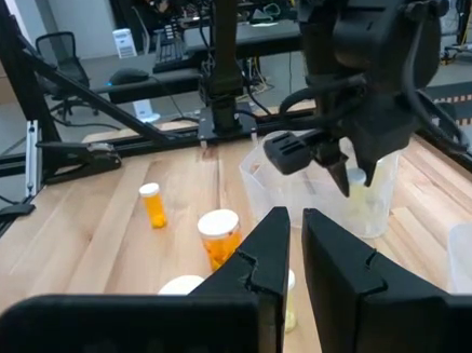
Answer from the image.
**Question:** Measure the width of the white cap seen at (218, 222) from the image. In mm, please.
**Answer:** 43 mm

